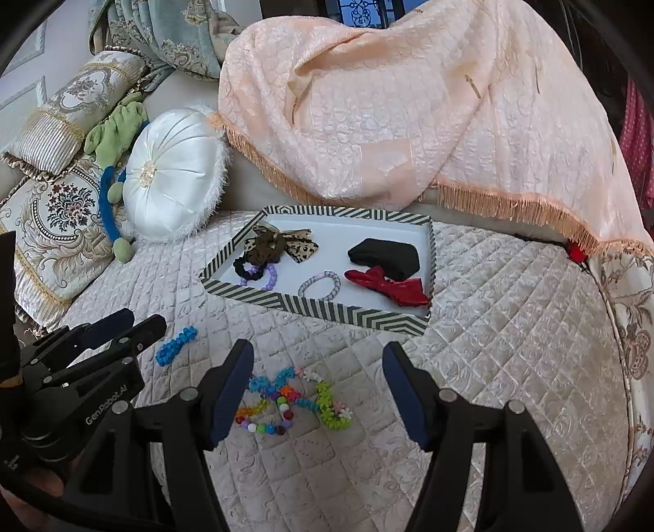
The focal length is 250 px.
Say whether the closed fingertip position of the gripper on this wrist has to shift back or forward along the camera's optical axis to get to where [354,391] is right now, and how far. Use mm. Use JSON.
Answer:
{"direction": "forward", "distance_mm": 105}

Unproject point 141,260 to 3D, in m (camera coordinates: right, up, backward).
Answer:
(-0.448, 0.050, -0.527)

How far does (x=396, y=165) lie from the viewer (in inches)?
15.31

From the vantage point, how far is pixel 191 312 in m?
0.357

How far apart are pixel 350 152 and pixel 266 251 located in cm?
25.0

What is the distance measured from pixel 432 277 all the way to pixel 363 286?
95mm

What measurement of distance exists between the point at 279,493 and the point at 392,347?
0.587 feet

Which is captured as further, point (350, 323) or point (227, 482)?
point (350, 323)

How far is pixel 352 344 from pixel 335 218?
0.266 meters

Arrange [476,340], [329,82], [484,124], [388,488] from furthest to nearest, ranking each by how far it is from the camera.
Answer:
[329,82]
[484,124]
[476,340]
[388,488]

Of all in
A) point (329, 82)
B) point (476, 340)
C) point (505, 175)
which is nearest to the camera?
point (476, 340)

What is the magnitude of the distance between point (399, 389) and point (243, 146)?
0.600m

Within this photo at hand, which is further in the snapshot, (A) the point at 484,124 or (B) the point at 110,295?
(B) the point at 110,295

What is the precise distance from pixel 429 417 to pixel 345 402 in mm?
178

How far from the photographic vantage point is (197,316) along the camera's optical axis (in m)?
0.348

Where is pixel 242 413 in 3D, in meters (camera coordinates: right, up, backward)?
(-0.076, -0.137, -0.222)

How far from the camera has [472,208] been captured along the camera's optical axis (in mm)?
383

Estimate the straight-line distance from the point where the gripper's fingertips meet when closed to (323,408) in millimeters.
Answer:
120

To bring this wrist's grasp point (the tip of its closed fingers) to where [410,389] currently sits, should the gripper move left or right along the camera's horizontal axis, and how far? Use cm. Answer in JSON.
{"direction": "right", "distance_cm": 3.3}

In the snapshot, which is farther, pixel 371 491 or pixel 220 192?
pixel 220 192

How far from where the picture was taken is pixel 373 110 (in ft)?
1.270

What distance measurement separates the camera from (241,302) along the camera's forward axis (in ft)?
1.170

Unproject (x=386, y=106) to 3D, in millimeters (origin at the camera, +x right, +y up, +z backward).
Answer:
(132, 324, -374)

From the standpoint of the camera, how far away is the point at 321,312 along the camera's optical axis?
0.983 ft

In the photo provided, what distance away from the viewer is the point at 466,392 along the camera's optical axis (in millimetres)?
206

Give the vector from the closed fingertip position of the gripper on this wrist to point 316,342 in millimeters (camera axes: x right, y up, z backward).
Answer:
(0, -37, -159)

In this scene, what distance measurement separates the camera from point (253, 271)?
393mm
